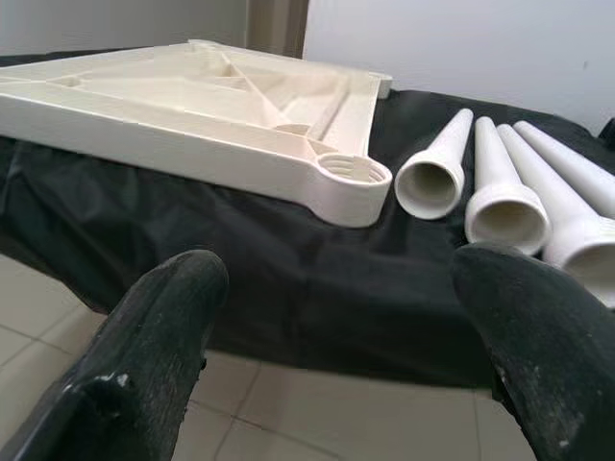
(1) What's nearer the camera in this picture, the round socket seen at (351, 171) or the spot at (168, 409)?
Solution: spot at (168, 409)
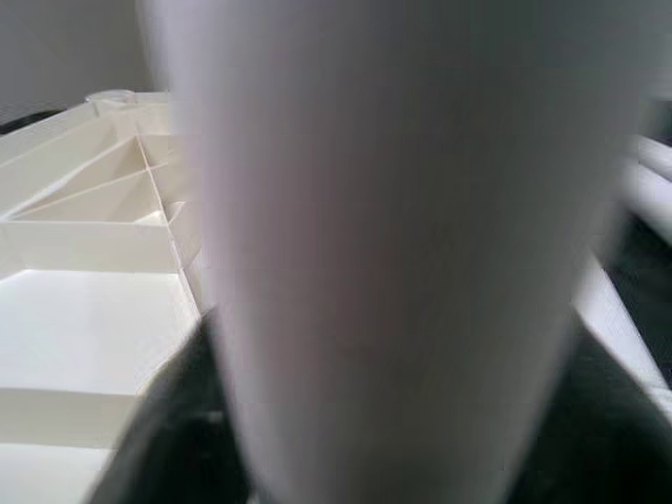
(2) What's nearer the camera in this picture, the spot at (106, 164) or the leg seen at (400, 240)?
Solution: leg seen at (400, 240)
